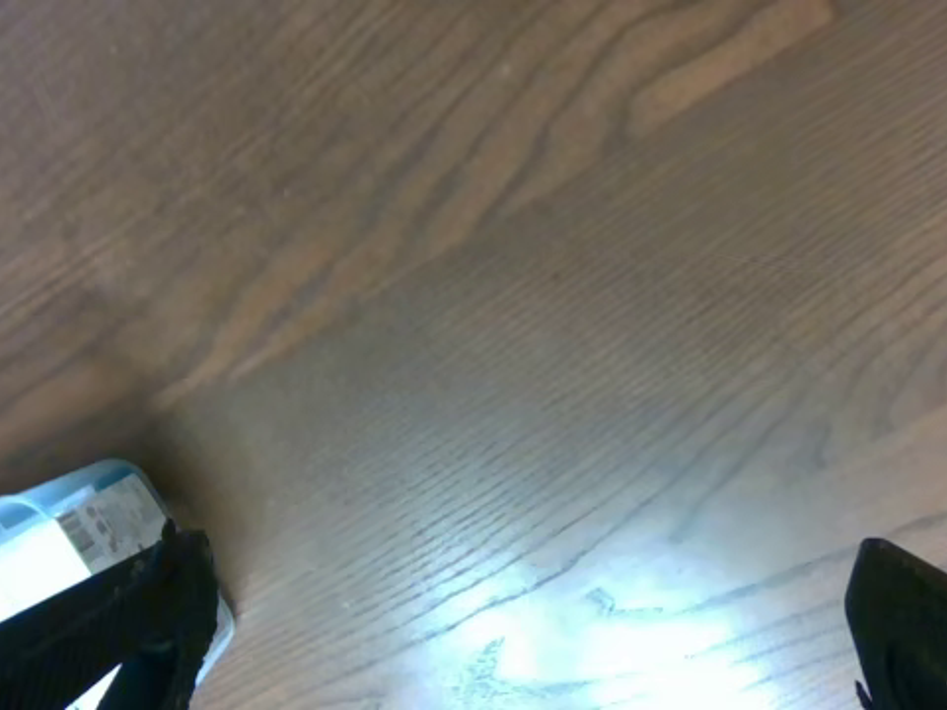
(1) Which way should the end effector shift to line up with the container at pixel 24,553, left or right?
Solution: left
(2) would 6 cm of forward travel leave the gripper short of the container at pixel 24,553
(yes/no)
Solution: yes
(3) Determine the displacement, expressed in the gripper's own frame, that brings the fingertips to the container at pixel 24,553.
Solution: left 20.2 cm, down 10.6 cm and forward 12.2 cm
